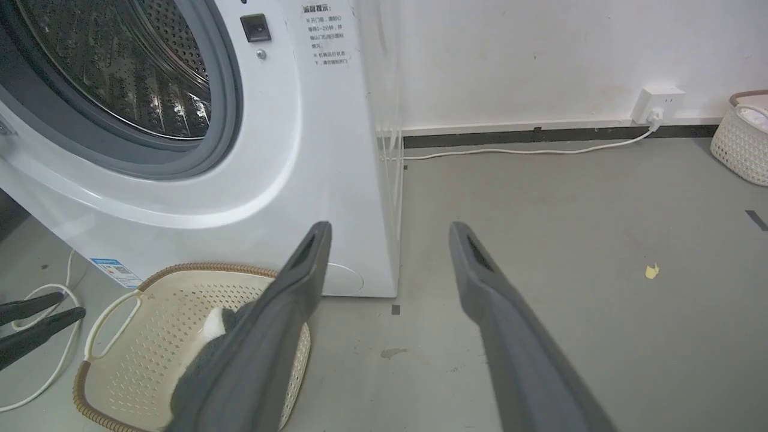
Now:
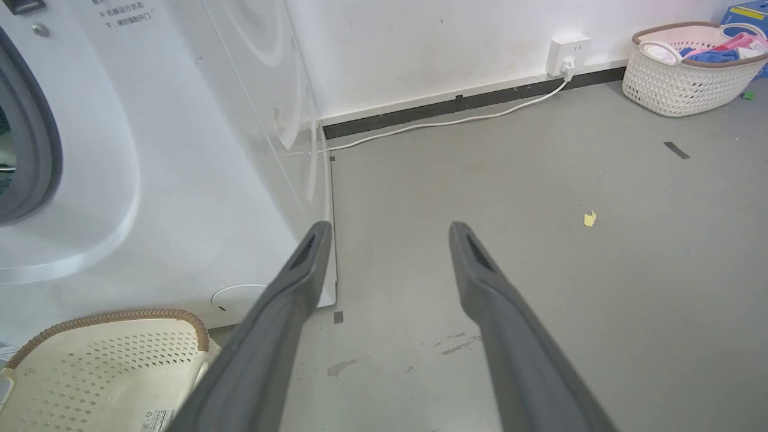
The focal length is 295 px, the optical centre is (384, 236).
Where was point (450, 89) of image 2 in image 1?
[530, 120]
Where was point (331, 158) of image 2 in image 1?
[404, 167]
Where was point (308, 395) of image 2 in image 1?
[362, 369]
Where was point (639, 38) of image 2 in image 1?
[738, 100]
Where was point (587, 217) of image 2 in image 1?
[649, 269]
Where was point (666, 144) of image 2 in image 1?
[747, 212]
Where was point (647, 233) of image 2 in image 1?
[706, 295]
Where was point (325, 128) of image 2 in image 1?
[404, 138]
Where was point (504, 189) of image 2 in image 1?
[569, 225]
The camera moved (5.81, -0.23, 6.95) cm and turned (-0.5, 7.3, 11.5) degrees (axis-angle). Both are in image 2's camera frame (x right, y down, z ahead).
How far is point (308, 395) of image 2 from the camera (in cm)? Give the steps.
In image 1: (362, 369)
Lens distortion: small
With the camera's turn undone = (362, 369) rotated by (0.5, -7.3, -11.5) degrees = (351, 373)
Shift in x = 351 - 308 = 43 px
Pixels from centre = 351 - 384 = -33 px
Depth = (focal length · move right - pixels from centre · move ahead) / shift = (295 · 5.81 - (-33) · 6.95) / 43 = (1713.95 - (-229.35)) / 43 = 1943.3 / 43 = 45.2 cm
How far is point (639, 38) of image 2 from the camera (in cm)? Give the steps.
In image 1: (738, 100)
Lens distortion: too large to triangulate
Depth ≈ 73.2 cm
